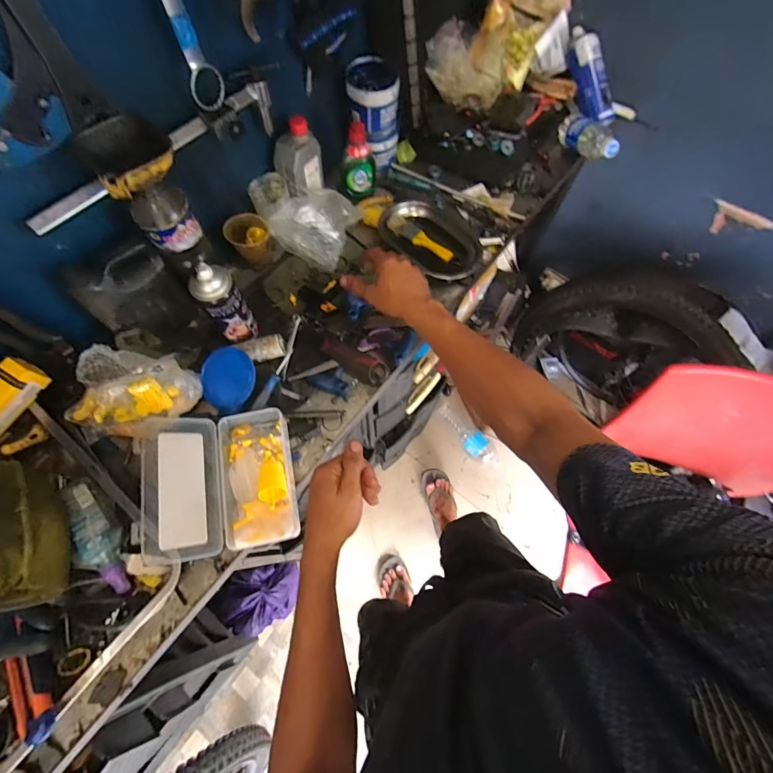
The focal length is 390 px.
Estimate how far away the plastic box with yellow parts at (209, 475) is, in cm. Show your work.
Edge pixels: (141, 484), (295, 484)
Real span ≈ 22.2 cm
Apparent span = 295 − 141 = 154 px
Distance = focal length × real span ÷ apparent span = 390 × 22.2 ÷ 154 = 56.2 cm
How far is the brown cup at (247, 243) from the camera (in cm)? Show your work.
Edge pixels: (251, 213), (251, 265)
Real span ≈ 9.8 cm
Apparent span = 265 − 213 = 52 px
Distance = focal length × real span ÷ apparent span = 390 × 9.8 ÷ 52 = 73.5 cm
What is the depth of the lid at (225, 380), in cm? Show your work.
Edge pixels: (228, 346), (228, 415)
Real span ≈ 11.7 cm
Apparent span = 415 − 346 = 69 px
Distance = focal length × real span ÷ apparent span = 390 × 11.7 ÷ 69 = 66.1 cm
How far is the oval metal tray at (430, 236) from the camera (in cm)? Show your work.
Edge pixels: (387, 208), (475, 271)
Real span ≈ 22.1 cm
Apparent span = √((475 − 387)² + (271 − 208)²) = 108 px
Distance = focal length × real span ÷ apparent span = 390 × 22.1 ÷ 108 = 79.8 cm
